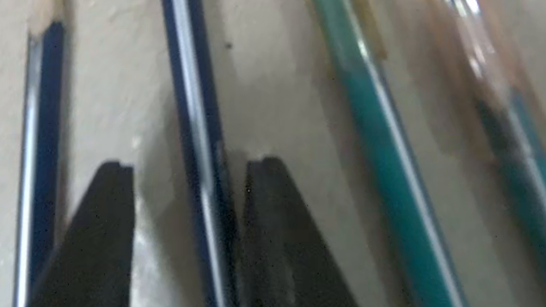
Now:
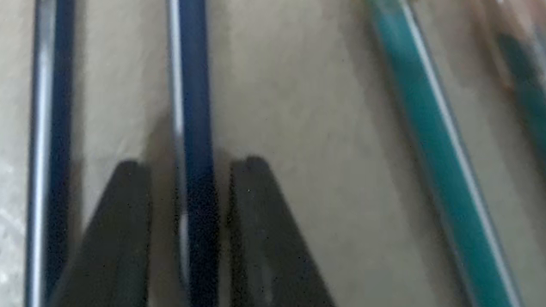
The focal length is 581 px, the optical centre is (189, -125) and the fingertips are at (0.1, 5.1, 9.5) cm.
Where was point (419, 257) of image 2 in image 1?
out of view
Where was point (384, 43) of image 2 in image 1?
[351, 103]
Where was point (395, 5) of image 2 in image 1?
[361, 64]
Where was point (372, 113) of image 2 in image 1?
[347, 175]
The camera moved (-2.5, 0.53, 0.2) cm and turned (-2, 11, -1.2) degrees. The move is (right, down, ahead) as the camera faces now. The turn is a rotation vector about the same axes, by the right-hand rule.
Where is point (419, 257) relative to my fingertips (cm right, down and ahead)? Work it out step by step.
Match in image 1: out of view, so can't triangulate
Depth ≈ 9.5 cm
Right of the camera ≈ 3.8 cm
Down from the camera ≈ 5.9 cm
Offset = (right, down, depth) - fingertips = (3.8, 5.9, 9.5) - (0.1, 5.1, 9.5) = (3.7, 0.8, 0.0) cm
Is that point where the fingertips would close? maybe
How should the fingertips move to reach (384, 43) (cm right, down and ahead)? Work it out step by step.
Match in image 1: (351, 103)
Lens distortion: small
Without the rotation = (351, 103) rotated by (2, -11, 1.2) degrees = (230, 75)
Parallax in x = 230 - 384 = -154 px
Pixels from centre = 230 - 189 = 41 px
Depth = (focal length · move right - pixels from centre · move ahead) / parallax = (581 · (-2.5) - 41 · 0.2) / (-154) = (-1452.5 - 8.2) / (-154) = -1460.7 / (-154) = 9.5 cm
Right of the camera = (x - centre x) · depth / focal length = (384 - 189) · 9.5 / 581 = 3.2 cm
Down from the camera = (y - centre y) · depth / focal length = (43 - (-125)) · 9.5 / 581 = 2.7 cm
Offset = (right, down, depth) - fingertips = (3.2, 2.7, 9.5) - (0.1, 5.1, 9.5) = (3.1, -2.4, 0.0) cm
Is that point where the fingertips would close? no
